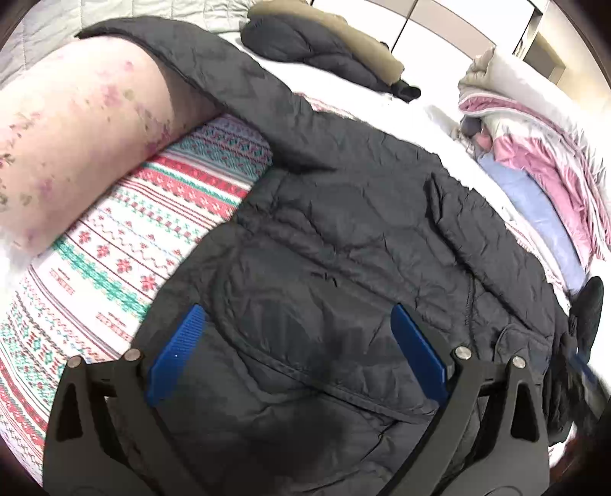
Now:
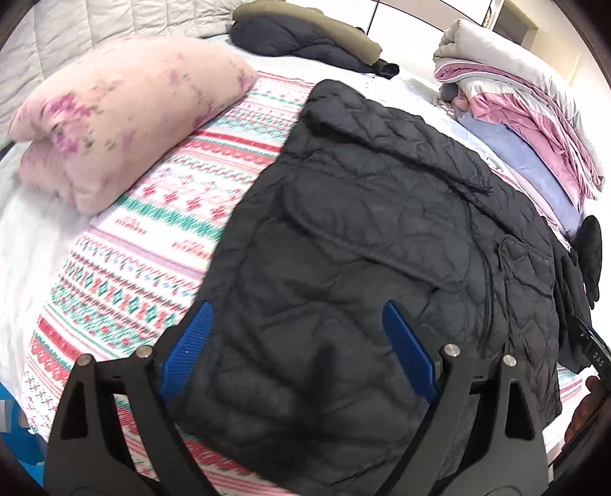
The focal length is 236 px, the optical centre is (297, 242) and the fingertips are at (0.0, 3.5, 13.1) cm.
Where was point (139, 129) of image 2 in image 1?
[57, 176]
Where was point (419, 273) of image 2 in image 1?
[379, 408]
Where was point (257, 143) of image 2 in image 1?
[219, 182]
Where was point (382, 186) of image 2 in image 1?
[369, 267]
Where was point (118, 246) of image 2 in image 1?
[49, 302]
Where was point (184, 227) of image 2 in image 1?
[110, 296]
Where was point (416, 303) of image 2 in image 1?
[365, 441]
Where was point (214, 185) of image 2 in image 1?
[153, 240]
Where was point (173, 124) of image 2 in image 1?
[108, 159]
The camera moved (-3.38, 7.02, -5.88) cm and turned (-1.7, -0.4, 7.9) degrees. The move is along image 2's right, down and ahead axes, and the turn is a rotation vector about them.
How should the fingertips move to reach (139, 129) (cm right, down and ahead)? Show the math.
Same point in image 1: (57, 176)
Lens distortion: too large to triangulate
Depth by eye: about 15.8 cm
Right of the camera: about -14.1 cm
Down from the camera: about -10.1 cm
From the fingertips = (right, down, depth) - fingertips = (-14.1, -10.1, 15.8) - (0.0, 3.5, 13.1) = (-14.1, -13.6, 2.7) cm
Is that point where the fingertips would close? no
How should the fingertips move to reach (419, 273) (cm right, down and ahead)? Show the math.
Same point in image 1: (379, 408)
Lens distortion: too large to triangulate
Depth by eye: about 18.0 cm
Right of the camera: about 10.3 cm
Down from the camera: about 2.6 cm
From the fingertips = (right, down, depth) - fingertips = (10.3, 2.6, 18.0) - (0.0, 3.5, 13.1) = (10.3, -0.9, 4.9) cm
Is that point where the fingertips would close? no
